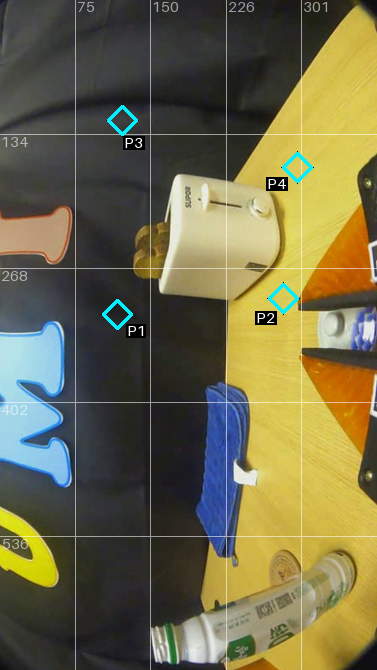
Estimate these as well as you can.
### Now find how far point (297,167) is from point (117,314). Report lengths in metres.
around 0.438 meters

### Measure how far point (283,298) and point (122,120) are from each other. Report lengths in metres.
around 0.589 meters

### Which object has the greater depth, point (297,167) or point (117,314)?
point (117,314)

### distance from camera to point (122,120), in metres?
around 0.467 meters

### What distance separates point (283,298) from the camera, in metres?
around 0.324 meters

